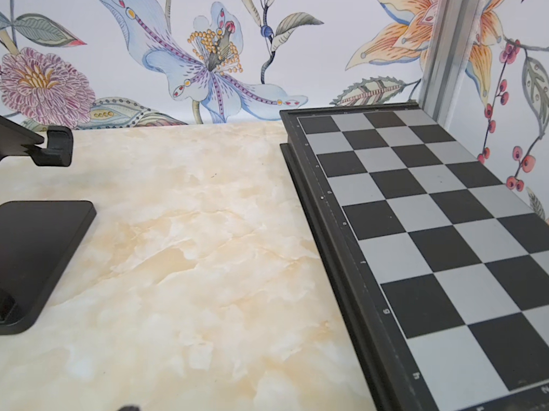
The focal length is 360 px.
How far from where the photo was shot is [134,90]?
0.460 m

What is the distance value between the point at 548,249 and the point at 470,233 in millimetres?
52

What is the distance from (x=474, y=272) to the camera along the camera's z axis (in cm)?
20.8

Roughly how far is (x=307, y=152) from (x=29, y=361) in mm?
233

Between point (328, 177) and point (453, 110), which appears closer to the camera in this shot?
point (328, 177)

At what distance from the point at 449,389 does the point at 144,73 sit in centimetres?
43.3

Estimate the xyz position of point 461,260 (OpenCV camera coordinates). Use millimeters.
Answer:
(120, 33, 216)

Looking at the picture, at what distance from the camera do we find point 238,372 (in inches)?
8.13

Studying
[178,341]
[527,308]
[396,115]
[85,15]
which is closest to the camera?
[527,308]

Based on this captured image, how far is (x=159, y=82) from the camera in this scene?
458 mm

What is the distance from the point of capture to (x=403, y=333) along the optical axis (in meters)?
0.178

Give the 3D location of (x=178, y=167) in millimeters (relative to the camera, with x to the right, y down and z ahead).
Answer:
(-92, -34, 378)

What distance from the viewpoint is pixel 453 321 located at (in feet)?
0.597

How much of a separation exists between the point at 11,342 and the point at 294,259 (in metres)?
0.177

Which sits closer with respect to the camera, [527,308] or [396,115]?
[527,308]

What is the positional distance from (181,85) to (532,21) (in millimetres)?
391

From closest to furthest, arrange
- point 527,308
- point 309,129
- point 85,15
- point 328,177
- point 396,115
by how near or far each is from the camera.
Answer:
point 527,308 < point 328,177 < point 309,129 < point 396,115 < point 85,15

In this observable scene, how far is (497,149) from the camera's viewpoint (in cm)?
39.1

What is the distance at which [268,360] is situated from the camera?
0.695ft

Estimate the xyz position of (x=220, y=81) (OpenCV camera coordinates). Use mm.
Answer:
(-62, -140, 464)

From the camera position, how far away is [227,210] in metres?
0.325

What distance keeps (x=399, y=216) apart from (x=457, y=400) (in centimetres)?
12.8

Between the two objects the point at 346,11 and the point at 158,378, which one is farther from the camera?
the point at 346,11
